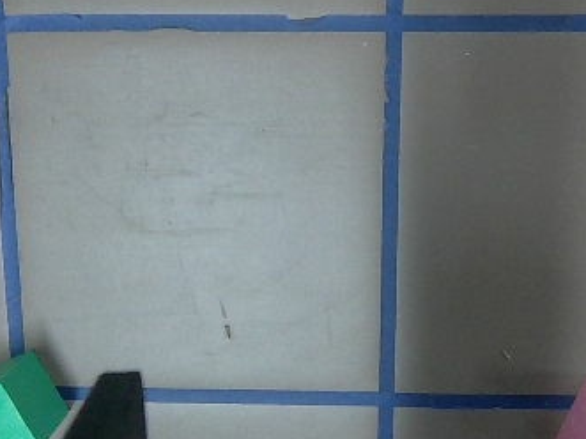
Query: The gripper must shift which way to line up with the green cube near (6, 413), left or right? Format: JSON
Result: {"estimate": "left"}
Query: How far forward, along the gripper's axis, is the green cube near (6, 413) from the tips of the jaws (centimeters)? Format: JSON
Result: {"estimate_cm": 30.3}
